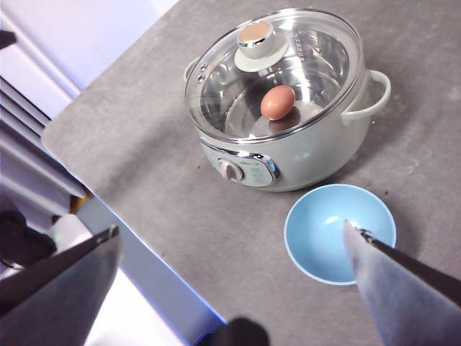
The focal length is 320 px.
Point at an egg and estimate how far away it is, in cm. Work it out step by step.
Position in the image: (277, 102)
Edges: (263, 116), (292, 88)
Span in pixels = sqrt((292 - 263)**2 + (116 - 88)**2) = 40 px
Physical span ~ 5.7 cm
Depth = focal length * physical span / span in pixels = 320 * 5.7 / 40 = 45.6 cm
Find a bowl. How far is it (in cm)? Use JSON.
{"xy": [314, 221], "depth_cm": 41.7}
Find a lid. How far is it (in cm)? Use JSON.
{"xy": [305, 50], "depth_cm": 48.0}
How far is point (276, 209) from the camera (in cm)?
47.1
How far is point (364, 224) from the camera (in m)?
0.395
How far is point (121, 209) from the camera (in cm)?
57.7
